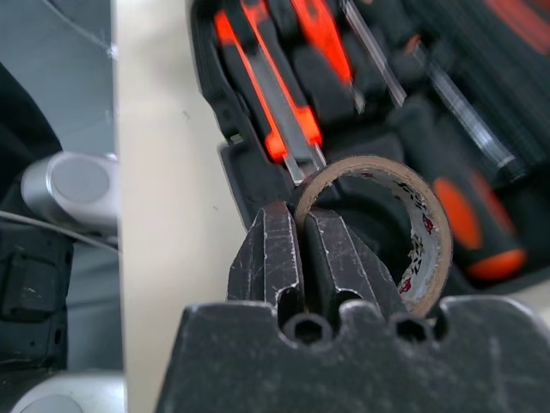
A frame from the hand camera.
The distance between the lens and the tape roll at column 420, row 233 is 112 millimetres.
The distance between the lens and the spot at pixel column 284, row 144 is 169 millimetres.
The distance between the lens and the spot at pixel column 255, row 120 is 179 millimetres.
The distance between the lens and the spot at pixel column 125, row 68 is 248 millimetres.
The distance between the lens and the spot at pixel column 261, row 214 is 85 millimetres.
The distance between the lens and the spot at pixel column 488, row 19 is 174 millimetres.
